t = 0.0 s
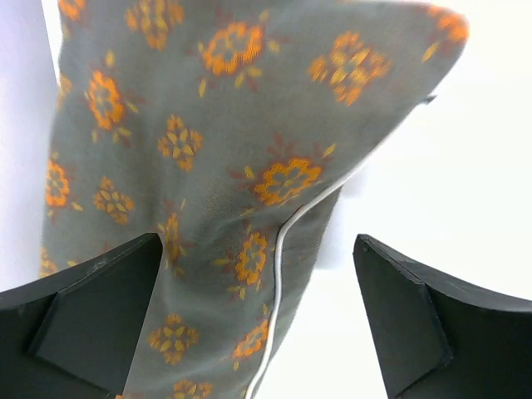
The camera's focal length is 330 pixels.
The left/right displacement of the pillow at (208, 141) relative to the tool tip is 13 mm to the left.
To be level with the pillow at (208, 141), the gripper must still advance 12 mm.
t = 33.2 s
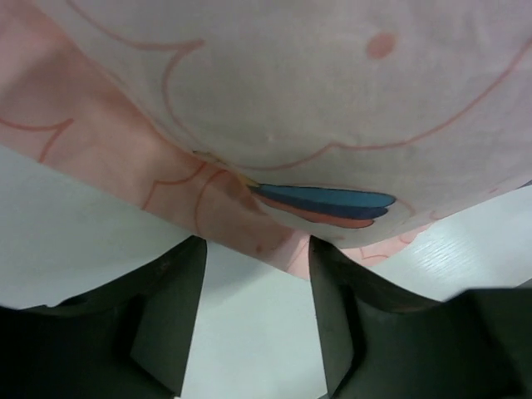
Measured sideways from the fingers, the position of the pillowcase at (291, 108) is 10 mm to the right.
